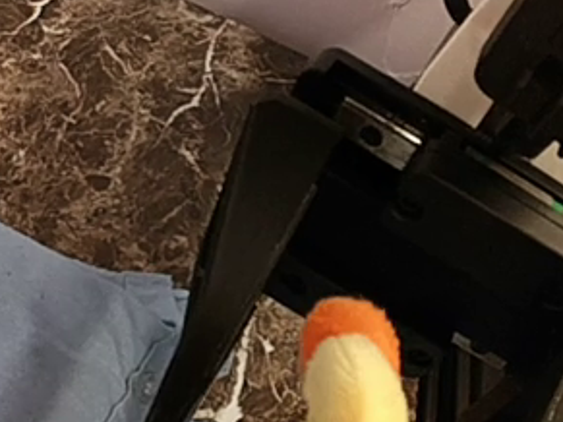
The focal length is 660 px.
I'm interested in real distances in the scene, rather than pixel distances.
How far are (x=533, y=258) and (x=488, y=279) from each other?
0.013 meters

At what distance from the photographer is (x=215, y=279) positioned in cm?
12.1

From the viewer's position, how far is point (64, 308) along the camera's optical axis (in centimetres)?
23.4

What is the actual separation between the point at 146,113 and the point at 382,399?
0.448 metres

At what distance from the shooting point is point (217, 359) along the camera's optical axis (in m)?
0.116

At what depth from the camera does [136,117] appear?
487 millimetres

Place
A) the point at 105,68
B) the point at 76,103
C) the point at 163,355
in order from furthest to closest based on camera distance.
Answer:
1. the point at 105,68
2. the point at 76,103
3. the point at 163,355

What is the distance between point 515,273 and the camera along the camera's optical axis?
5.58 inches

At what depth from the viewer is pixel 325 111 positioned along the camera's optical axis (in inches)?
6.10

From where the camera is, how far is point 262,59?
0.619m

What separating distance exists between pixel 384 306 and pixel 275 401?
206mm

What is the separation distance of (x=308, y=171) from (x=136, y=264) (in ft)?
0.915

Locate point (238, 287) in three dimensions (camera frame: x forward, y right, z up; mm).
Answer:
(121, -8, -14)

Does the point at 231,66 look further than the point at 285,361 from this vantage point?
Yes

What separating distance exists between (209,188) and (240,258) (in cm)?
34.6

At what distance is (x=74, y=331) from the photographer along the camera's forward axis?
0.227 meters

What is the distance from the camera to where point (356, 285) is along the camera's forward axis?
0.569 feet

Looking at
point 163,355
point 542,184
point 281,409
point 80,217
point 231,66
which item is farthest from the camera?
point 231,66

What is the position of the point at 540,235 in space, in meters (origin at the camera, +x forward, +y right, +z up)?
(0.137, 0.056, -0.005)

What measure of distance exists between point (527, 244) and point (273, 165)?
57 millimetres

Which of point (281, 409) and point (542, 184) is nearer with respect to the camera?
point (542, 184)

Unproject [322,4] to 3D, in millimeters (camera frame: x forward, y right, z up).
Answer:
(689, 41, 221)

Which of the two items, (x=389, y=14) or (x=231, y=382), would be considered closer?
(x=231, y=382)
